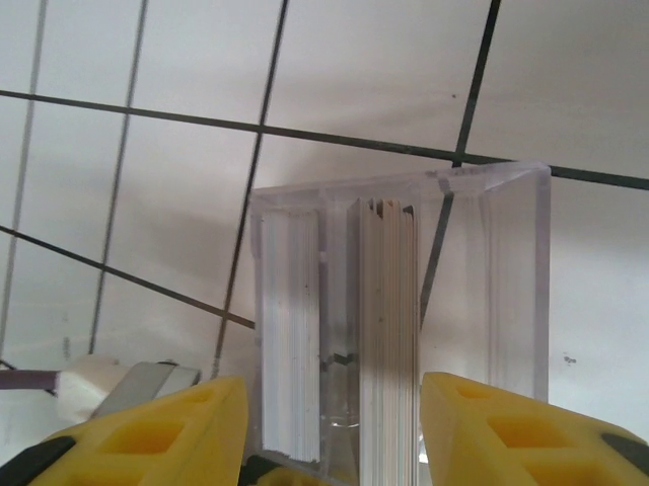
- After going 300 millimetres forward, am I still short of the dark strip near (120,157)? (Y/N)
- N.
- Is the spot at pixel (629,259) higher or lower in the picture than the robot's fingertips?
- Higher.
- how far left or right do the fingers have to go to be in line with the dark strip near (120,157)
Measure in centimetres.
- 13.0 centimetres left.
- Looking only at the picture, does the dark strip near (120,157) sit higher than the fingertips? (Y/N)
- Y.
